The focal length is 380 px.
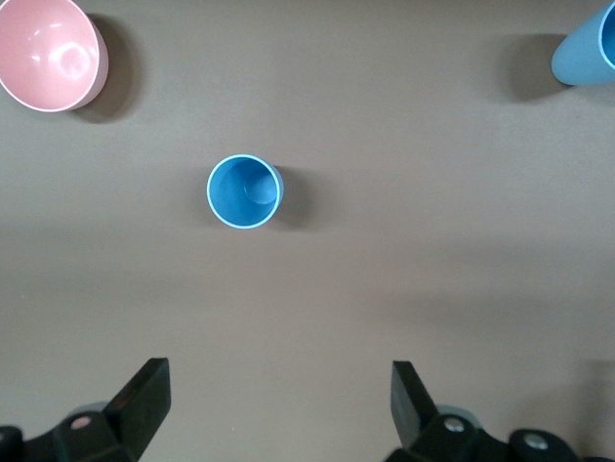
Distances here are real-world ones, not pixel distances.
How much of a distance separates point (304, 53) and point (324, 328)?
36.7 cm

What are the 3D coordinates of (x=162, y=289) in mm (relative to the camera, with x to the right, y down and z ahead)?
(-209, 85, 544)

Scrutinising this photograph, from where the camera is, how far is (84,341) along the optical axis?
22.45 inches

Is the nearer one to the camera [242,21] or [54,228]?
[242,21]

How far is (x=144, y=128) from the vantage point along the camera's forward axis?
0.50 m

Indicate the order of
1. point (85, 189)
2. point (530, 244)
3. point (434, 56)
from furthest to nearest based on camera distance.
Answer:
point (85, 189), point (530, 244), point (434, 56)

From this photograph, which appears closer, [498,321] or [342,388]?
[498,321]

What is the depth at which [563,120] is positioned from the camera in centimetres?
45.9

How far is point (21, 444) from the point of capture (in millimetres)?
103

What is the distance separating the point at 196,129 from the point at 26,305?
1.240 feet

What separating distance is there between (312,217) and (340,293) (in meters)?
0.11

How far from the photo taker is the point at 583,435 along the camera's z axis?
53.3cm

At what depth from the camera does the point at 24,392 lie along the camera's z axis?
596mm

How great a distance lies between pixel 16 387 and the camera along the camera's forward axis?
0.59 m

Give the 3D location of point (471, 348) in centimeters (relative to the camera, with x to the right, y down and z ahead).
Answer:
(22.9, 16.3, 52.2)

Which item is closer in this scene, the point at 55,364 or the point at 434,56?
the point at 434,56

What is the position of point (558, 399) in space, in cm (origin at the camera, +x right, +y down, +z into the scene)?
(35.5, 23.9, 52.6)

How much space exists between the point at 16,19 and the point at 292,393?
60.2cm

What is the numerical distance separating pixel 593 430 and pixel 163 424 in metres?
0.63

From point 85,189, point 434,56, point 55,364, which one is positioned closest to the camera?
point 434,56

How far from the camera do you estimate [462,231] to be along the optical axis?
0.49 meters

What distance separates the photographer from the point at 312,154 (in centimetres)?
49.1

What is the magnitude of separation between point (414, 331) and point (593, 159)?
0.31 meters
